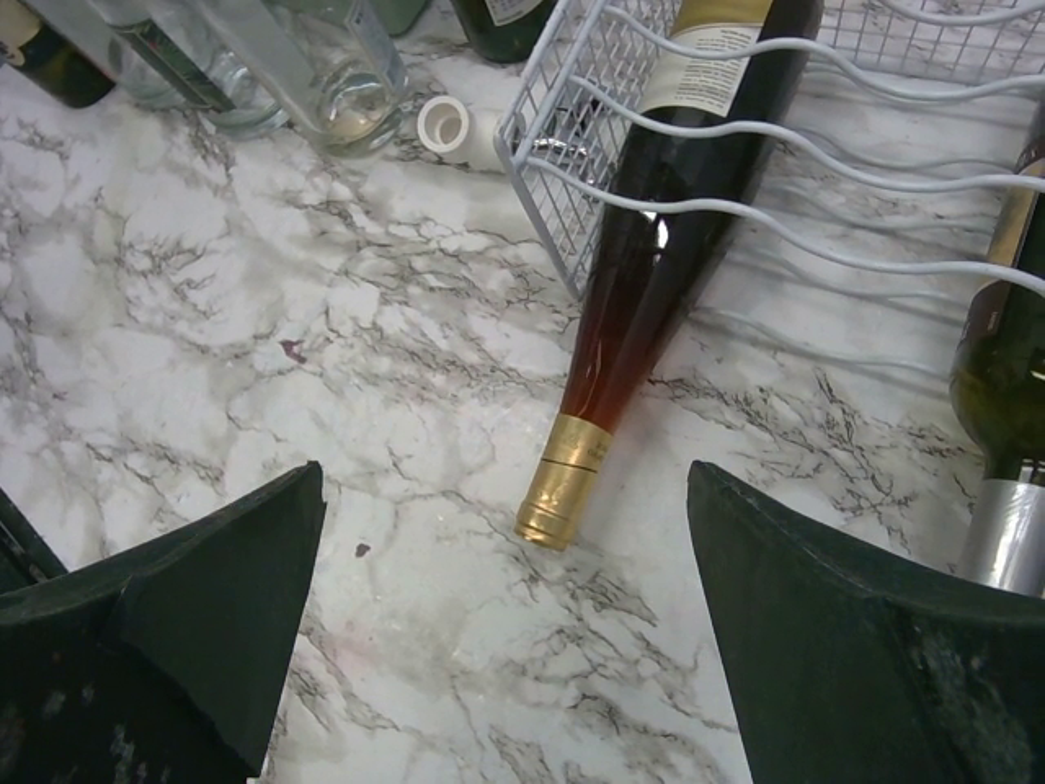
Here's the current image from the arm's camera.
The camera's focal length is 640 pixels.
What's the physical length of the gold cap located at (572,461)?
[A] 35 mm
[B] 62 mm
[B] 62 mm
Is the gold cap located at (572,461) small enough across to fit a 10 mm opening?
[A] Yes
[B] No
[B] No
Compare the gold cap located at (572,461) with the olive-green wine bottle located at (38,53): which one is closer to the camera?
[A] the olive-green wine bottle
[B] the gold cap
[B] the gold cap
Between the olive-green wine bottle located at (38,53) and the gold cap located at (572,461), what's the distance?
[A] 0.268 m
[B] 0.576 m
[B] 0.576 m
